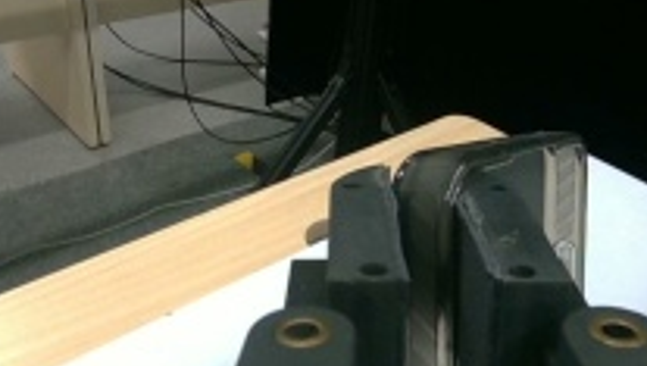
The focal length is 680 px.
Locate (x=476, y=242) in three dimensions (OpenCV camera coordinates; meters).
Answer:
(0.019, 0.007, 0.083)

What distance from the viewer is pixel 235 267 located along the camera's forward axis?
1.595 feet

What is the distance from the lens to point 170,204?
1638mm

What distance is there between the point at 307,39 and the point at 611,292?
1208 millimetres

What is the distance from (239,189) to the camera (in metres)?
1.699

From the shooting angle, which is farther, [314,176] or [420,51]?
[420,51]

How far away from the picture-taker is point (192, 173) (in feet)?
5.728

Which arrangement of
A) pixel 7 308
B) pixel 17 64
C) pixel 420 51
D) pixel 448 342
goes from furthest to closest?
pixel 17 64
pixel 420 51
pixel 7 308
pixel 448 342

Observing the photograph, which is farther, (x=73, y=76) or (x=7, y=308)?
(x=73, y=76)

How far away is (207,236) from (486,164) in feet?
1.379

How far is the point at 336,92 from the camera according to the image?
1579 mm

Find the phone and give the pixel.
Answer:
[529, 186]

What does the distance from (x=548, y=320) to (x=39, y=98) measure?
212.8 centimetres

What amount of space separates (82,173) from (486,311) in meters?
1.756

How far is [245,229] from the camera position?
52.2 centimetres

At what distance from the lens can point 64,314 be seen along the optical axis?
17.36 inches

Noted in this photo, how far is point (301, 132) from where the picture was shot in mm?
1578

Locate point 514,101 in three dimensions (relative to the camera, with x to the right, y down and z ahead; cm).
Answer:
(37.2, -15.8, 129.9)
